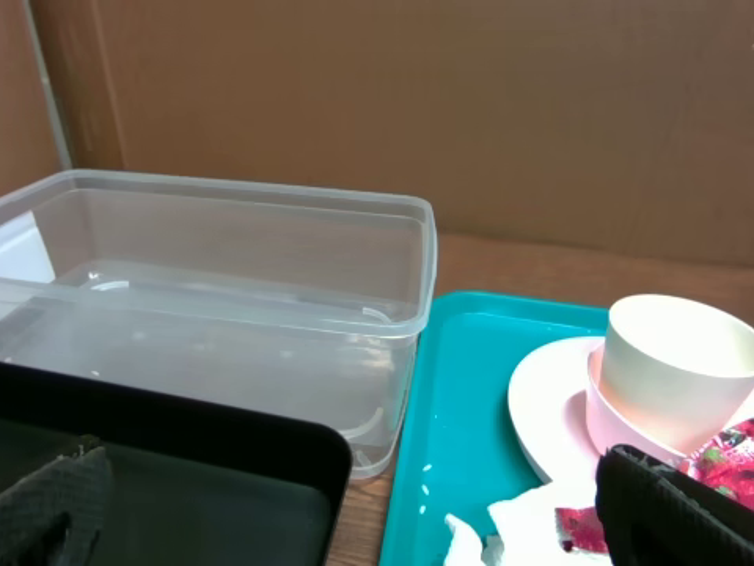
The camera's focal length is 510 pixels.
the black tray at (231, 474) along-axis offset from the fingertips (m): 0.146
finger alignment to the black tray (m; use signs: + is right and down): [-0.072, 0.157]
